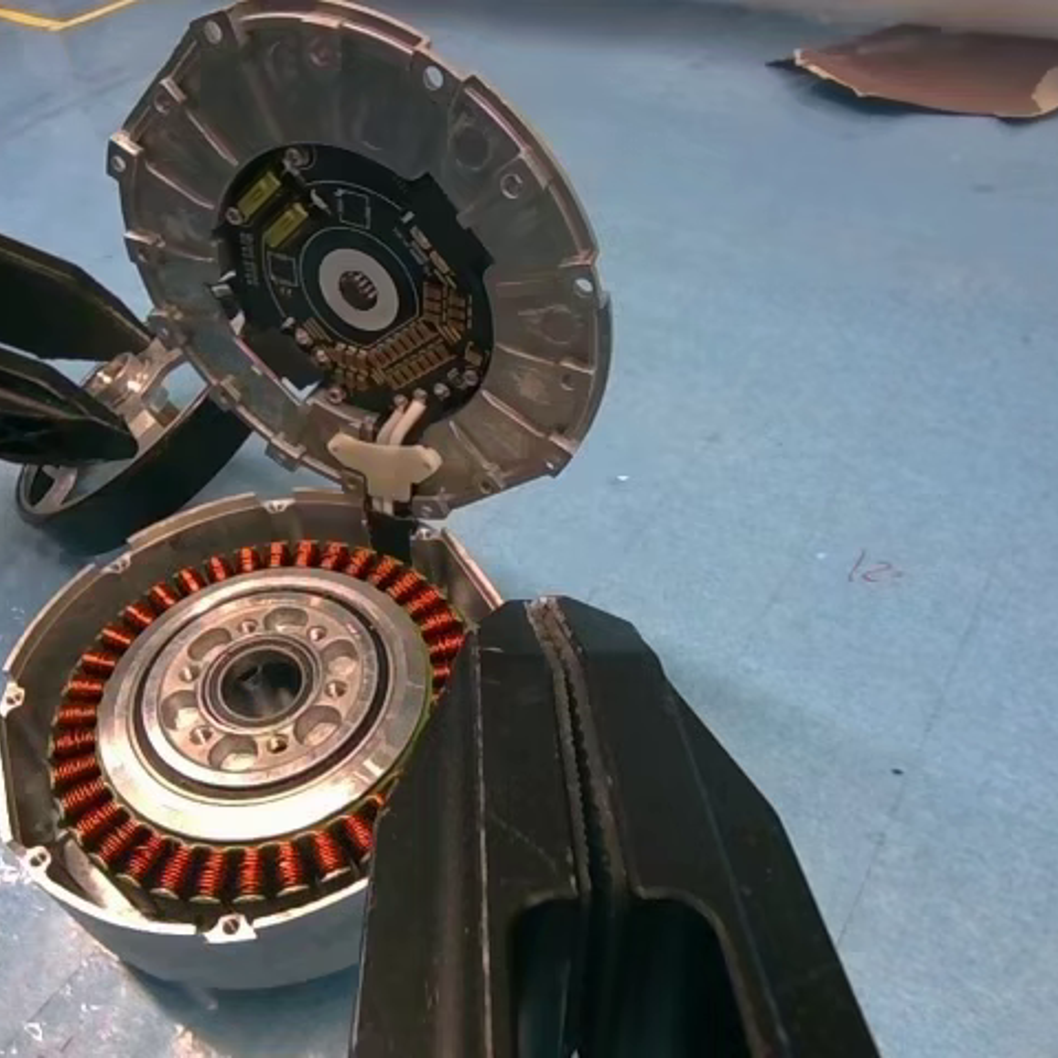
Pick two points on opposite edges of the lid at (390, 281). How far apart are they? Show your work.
True size ≈ 9.1 cm
Edge pixels: (170, 61), (569, 460)
Size in the image = √((569 − 170)² + (460 − 61)²) = 564 px
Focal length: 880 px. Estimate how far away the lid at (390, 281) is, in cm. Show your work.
Depth = focal length × true size / size in the image = 880 × 9.1 / 564 = 14.2 cm
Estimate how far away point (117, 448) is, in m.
0.222
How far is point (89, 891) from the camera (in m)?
0.145
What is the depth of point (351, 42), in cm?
12.2
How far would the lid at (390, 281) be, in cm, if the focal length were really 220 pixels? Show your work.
Depth = focal length × true size / size in the image = 220 × 9.1 / 564 = 3.5 cm
